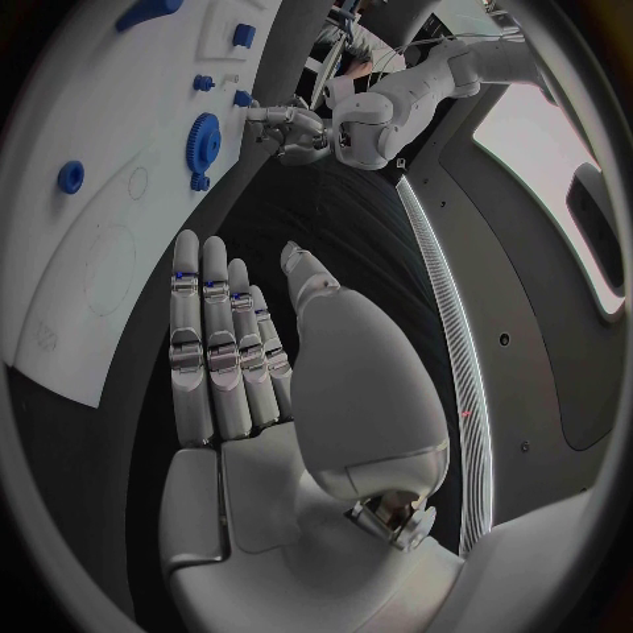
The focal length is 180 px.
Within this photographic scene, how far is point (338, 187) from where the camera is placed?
1237 millimetres

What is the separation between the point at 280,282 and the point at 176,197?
0.488m

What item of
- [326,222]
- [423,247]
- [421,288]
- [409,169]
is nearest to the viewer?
[326,222]

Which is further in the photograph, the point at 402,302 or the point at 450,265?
the point at 450,265

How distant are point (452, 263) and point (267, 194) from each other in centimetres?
161.8

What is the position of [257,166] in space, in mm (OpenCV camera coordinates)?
(-165, -369, 461)

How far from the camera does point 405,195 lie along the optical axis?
213.9cm

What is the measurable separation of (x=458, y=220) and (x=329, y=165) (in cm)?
131.9

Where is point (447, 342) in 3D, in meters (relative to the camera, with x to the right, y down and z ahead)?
(1.124, 0.171, 1.208)

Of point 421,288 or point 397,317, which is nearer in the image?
point 397,317

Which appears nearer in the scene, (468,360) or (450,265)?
(468,360)

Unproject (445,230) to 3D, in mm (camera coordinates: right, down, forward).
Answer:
(1372, -710, 1441)

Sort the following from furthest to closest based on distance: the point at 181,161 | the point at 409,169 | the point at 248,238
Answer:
1. the point at 409,169
2. the point at 248,238
3. the point at 181,161

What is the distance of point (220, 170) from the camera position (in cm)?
23.9

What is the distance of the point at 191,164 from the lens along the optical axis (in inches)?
5.66

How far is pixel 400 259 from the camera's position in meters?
1.292

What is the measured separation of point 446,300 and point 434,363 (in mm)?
606

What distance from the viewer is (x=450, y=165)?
4.556 feet

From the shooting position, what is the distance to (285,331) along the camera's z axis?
0.572m

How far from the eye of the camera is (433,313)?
50.03 inches

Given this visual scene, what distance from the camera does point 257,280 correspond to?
1.947 ft

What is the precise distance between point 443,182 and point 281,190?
192.6cm

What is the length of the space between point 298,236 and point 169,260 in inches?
25.70
